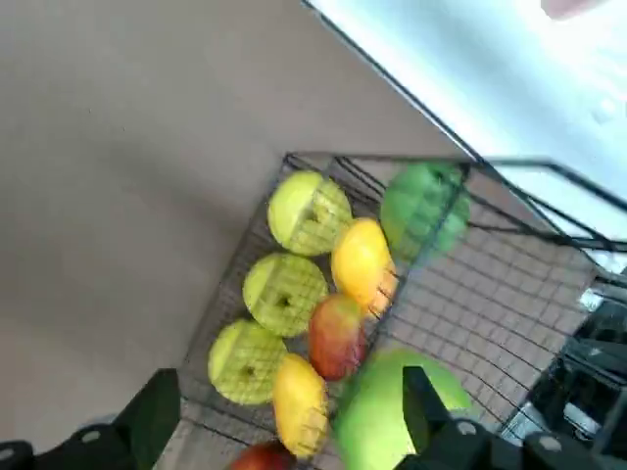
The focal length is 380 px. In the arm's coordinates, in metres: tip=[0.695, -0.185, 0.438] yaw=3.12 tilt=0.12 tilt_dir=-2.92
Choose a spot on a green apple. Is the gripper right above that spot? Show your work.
Green apple: at (310, 214)
Going straight down, the gripper lands at: (277, 254)
Offset right in the image ≈ 0.041 m
Offset up in the image ≈ 0.054 m
Image right, in the arm's axes = (cos(yaw), sin(yaw)) = (cos(3.12), sin(3.12)) = (-1.000, 0.022)
Image up, in the arm's axes = (-sin(yaw), cos(yaw)) = (-0.022, -1.000)
Move = offset right × image right + offset up × image up = 0.041 × (-1.000, 0.022) + 0.054 × (-0.022, -1.000) = (-0.042, -0.053) m
Goal = tip + move = (0.695, -0.185) + (-0.042, -0.053) = (0.653, -0.238) m
Length of the move = √((-0.042)² + (-0.053)²) = 0.068 m
Lined up (within 0.02 m)? 0.068 ≥ 0.02, so no
